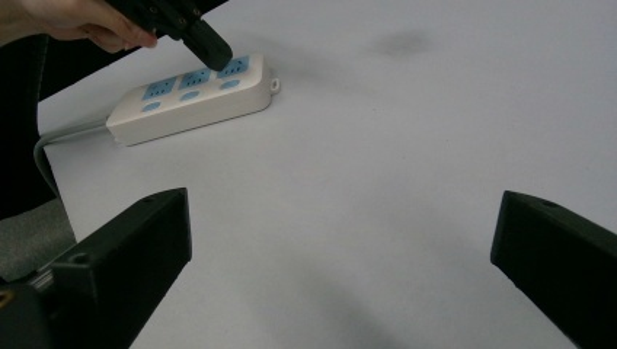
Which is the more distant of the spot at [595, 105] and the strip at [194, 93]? the strip at [194, 93]
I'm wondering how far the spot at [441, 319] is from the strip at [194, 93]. 27.3 cm
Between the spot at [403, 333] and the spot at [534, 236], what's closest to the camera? the spot at [534, 236]
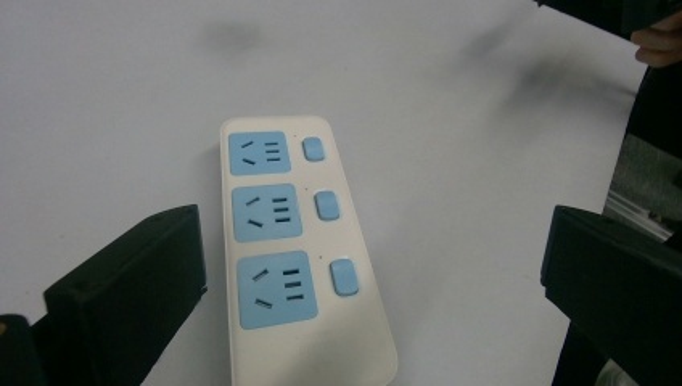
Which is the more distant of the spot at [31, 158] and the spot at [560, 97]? the spot at [560, 97]
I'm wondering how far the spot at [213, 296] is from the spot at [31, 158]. 15.0 cm
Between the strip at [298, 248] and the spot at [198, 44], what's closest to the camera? the strip at [298, 248]
